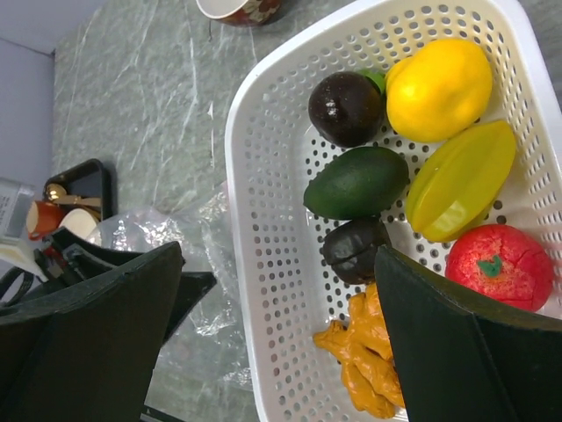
[request] In this picture, how far from the camera is the green avocado? Measure in cm. Format: JSON
[reply] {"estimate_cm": 27.2}
[request] How far does the red fruit sit from the gripper fingertips? Measure in cm. Format: JSON
[reply] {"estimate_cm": 14.7}
[request] Measure the sideways offset of the green avocado from the jaws. Measure in cm. Format: JSON Use signs: + is right.
[reply] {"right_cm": 6.6}
